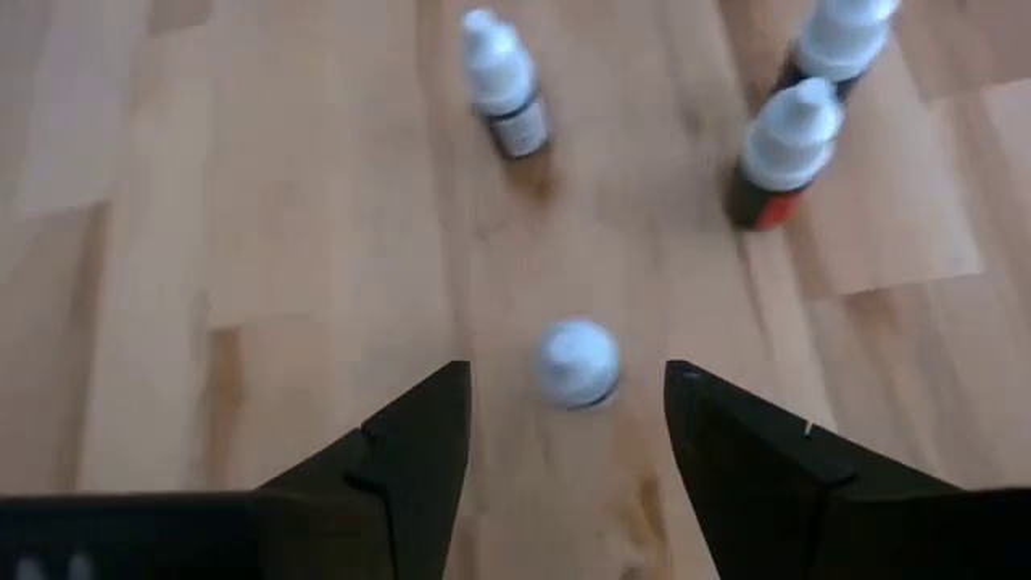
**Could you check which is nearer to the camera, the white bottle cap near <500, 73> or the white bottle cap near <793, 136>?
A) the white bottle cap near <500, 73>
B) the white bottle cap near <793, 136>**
B) the white bottle cap near <793, 136>

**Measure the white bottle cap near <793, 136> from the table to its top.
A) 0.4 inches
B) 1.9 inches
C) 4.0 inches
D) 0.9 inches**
B) 1.9 inches

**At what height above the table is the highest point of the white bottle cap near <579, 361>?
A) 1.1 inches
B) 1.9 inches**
B) 1.9 inches

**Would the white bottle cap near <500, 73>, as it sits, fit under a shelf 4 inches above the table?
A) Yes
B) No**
A) Yes

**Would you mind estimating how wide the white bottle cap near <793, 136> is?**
0.7 inches

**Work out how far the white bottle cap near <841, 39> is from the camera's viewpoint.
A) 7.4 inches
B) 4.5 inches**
B) 4.5 inches

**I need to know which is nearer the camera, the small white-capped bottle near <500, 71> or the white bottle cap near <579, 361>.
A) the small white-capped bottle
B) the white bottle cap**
B) the white bottle cap

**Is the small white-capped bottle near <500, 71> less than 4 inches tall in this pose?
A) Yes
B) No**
A) Yes

